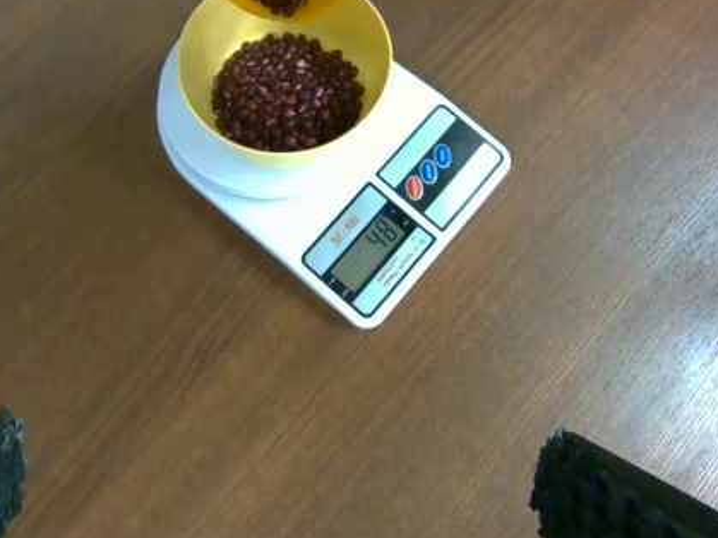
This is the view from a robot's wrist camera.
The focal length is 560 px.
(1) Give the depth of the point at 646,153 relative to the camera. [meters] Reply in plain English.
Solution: Seen from the camera, the point at 646,153 lies at a depth of 0.400 m.
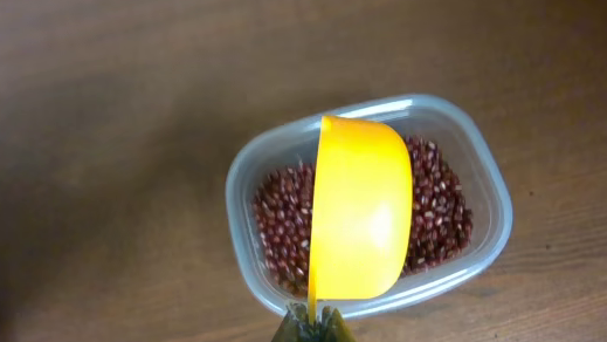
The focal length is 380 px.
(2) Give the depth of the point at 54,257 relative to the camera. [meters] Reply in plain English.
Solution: Seen from the camera, the point at 54,257 lies at a depth of 0.291 m.
